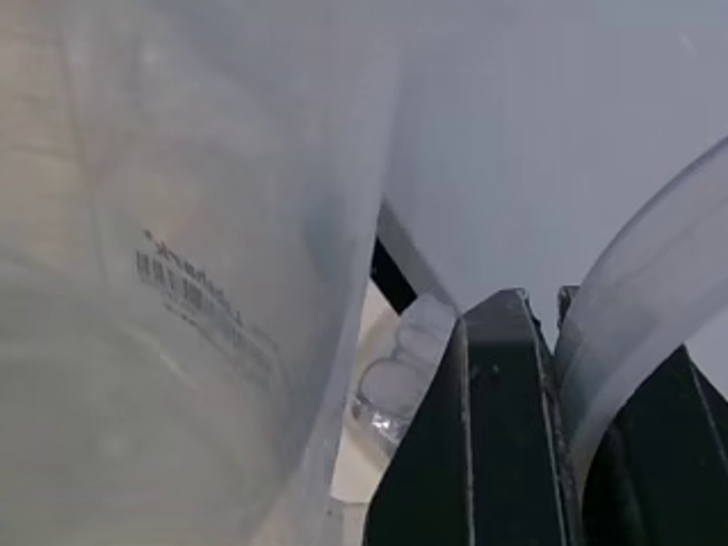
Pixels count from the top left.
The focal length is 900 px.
- the spot at pixel (x=694, y=476) distance to camera (centimeters): 6.5
- depth of the spot at pixel (x=605, y=476) (centimeters): 6.8
- range the spot at pixel (x=640, y=437) to the spot at pixel (x=694, y=476) (centimeters): 0.5
- the spot at pixel (x=624, y=474) z distance from camera (centimeters): 6.6
- 3D distance between the spot at pixel (x=624, y=474) and the spot at pixel (x=583, y=460) (centimeters): 0.4
